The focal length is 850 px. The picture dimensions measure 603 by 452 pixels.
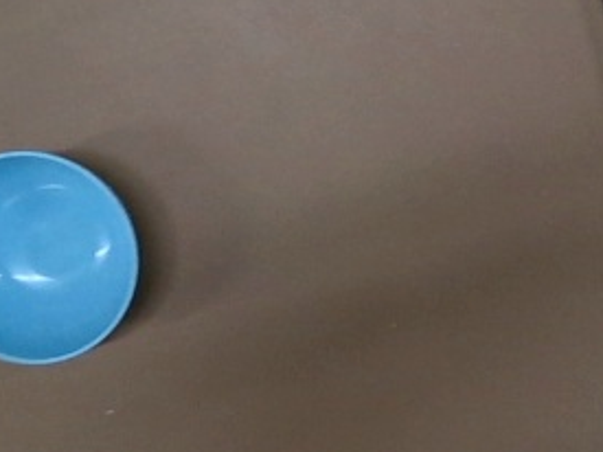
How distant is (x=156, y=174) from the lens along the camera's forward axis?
568 millimetres

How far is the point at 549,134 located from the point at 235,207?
0.213 m

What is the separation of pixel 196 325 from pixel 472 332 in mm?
187

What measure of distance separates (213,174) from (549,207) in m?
0.224

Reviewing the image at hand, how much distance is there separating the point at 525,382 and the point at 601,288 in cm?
8.3

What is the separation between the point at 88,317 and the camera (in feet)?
1.860

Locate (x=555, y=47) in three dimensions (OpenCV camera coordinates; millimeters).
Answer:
(166, -116, 541)

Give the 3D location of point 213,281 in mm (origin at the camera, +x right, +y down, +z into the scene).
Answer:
(-59, 37, 579)

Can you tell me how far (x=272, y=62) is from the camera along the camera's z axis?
0.552 m

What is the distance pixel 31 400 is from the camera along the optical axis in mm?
601

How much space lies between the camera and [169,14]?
1.803ft

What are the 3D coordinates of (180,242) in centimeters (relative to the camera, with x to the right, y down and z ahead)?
(-8.0, 1.0, 57.6)

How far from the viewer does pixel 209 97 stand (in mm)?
558

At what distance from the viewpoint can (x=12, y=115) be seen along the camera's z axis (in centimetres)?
56.6

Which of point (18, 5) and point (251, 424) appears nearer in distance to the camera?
point (18, 5)

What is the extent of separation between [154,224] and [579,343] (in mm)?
298

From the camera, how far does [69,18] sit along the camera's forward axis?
1.815 feet

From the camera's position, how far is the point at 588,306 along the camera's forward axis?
1.865ft

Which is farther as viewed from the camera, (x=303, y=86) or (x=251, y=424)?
(x=251, y=424)

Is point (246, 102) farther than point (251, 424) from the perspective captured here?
No

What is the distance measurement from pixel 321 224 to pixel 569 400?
0.208m
